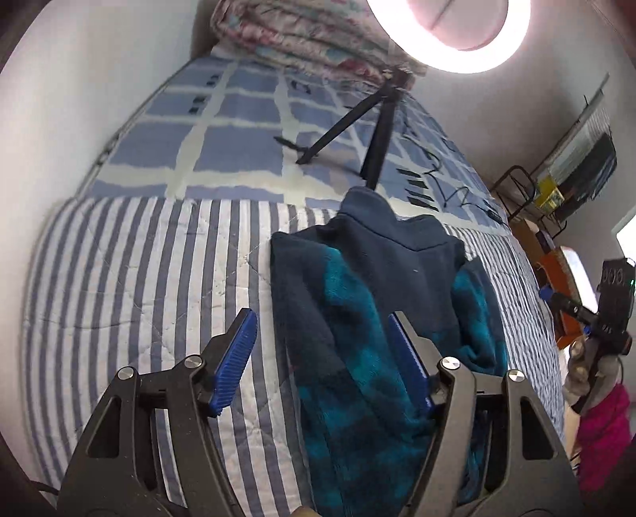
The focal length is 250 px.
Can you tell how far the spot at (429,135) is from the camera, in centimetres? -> around 71.0 cm
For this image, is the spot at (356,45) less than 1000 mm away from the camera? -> yes
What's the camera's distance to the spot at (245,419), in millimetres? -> around 161 mm
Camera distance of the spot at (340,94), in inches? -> around 23.6 in
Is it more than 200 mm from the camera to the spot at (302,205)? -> yes
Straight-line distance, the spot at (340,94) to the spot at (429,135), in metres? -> around 0.339 m
